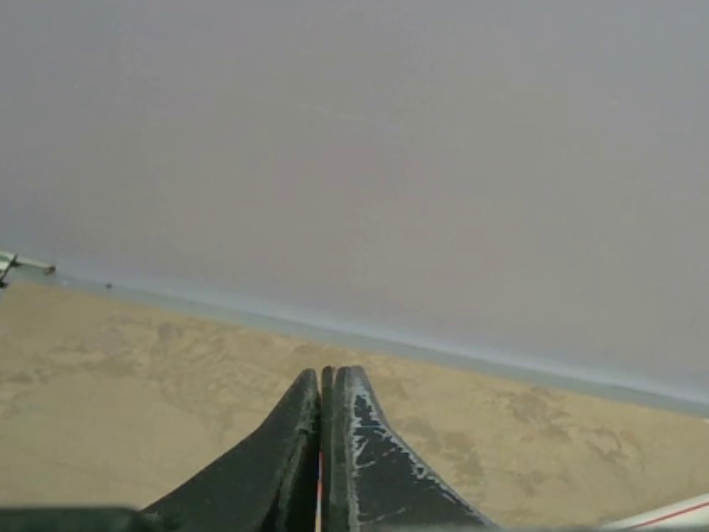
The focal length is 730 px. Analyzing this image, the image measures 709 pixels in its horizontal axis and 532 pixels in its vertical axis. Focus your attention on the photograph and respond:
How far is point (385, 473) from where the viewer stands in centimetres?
9.0

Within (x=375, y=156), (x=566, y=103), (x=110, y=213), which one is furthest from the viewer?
(x=110, y=213)

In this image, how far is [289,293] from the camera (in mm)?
687

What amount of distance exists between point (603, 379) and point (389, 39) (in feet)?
1.350

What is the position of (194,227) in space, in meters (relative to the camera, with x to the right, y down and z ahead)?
(-0.141, -0.034, 0.645)

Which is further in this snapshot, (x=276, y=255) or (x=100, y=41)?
(x=276, y=255)

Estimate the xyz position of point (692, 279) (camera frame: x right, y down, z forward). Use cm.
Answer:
(30.2, 1.2, 63.6)

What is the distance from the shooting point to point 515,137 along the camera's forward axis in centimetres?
56.0

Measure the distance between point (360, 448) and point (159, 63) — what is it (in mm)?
502

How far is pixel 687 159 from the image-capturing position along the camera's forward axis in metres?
0.559

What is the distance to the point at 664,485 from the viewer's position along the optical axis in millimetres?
646

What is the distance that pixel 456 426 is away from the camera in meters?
0.649

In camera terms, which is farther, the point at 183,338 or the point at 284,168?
the point at 183,338

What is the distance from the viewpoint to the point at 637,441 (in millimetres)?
679

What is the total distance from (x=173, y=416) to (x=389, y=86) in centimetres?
31.4

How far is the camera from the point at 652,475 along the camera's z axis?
65.2 centimetres

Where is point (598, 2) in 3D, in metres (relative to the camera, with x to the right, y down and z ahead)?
(0.166, -0.179, 0.487)

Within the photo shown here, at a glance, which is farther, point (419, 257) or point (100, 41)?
point (419, 257)

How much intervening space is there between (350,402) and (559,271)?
55.6 cm

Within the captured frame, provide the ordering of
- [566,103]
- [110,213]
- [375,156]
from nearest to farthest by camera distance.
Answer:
[566,103] < [375,156] < [110,213]

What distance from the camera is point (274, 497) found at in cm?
8.2

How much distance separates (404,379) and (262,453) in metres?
0.590

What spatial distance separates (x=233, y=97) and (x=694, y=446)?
535 mm
